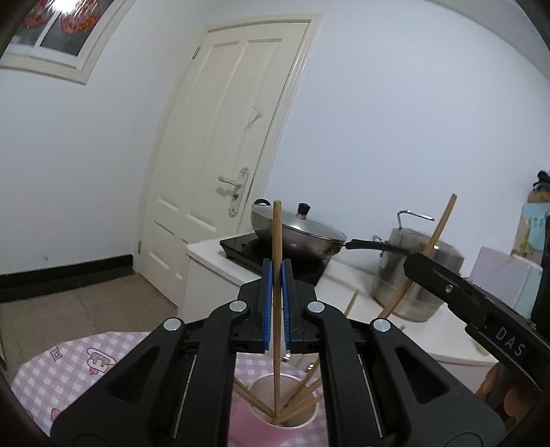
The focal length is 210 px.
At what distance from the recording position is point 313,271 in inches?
22.13

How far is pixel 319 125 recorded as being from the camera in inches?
34.91

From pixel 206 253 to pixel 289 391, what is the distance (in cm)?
43.1

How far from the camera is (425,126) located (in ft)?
2.334

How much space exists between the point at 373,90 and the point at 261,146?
1.977 feet

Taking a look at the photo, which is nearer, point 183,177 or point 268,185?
point 268,185

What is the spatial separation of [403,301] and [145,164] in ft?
5.420

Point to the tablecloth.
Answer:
(69, 371)

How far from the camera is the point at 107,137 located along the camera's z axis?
959 millimetres

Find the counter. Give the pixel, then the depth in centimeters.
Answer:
[206, 253], 55.0 centimeters

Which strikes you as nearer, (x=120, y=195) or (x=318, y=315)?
(x=318, y=315)

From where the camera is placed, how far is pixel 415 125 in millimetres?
729

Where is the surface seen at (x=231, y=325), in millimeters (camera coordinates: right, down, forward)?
(-17, 41, 68)

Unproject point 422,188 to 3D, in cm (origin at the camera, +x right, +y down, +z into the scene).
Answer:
(60.5, -9.8, 73.4)

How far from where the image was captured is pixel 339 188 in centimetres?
86.5

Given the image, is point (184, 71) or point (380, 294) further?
point (184, 71)

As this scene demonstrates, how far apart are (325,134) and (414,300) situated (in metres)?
0.736

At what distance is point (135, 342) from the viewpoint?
24.1 centimetres

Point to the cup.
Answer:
[311,418]

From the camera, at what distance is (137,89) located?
100.5cm

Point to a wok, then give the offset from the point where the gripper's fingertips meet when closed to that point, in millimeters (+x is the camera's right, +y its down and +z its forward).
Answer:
[303,230], offset (65, 12, 404)
